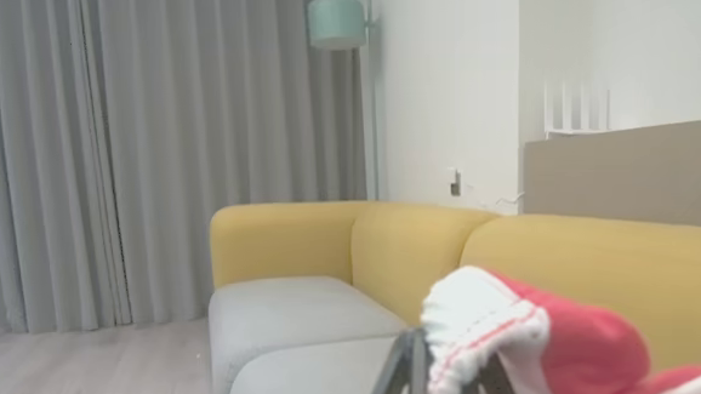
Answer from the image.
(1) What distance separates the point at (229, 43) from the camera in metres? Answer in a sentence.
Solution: The point at (229, 43) lies at roughly 3.64 metres from the camera.
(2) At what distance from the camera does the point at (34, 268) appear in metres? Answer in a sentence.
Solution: The picture puts the point at (34, 268) at a depth of 3.39 metres.
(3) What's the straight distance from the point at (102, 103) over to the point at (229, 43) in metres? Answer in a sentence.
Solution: Measured point to point, the point at (102, 103) and the point at (229, 43) are 0.76 metres apart.
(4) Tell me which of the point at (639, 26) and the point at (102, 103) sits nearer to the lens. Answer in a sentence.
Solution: Comparing how far the point at (639, 26) and the point at (102, 103) are from the camera, the nearer is the point at (639, 26).
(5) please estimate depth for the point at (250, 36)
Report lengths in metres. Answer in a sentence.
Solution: The distance from the camera to the point at (250, 36) is 3.67 metres.
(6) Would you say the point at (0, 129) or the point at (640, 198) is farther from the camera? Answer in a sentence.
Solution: Of the pair the point at (0, 129) and the point at (640, 198), the one farther out is the point at (0, 129).
